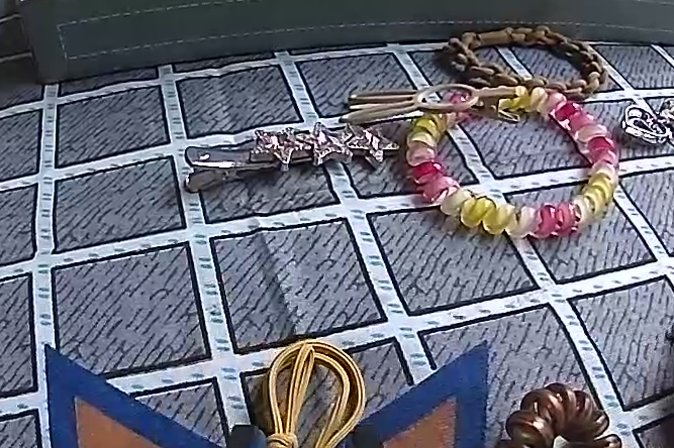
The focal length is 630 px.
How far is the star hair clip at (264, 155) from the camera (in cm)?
19.0
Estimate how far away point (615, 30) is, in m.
0.231
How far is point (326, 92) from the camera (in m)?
0.205
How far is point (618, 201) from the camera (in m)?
0.178
